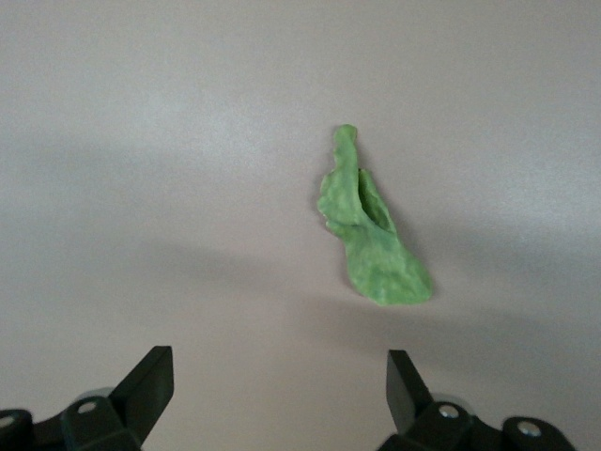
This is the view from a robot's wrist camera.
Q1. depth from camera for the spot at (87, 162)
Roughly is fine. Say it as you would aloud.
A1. Thirty-one centimetres

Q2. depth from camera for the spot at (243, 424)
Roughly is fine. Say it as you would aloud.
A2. Thirty-three centimetres

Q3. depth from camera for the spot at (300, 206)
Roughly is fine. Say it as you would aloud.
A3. Thirty centimetres

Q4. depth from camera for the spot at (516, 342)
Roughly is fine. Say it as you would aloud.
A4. Twenty-nine centimetres

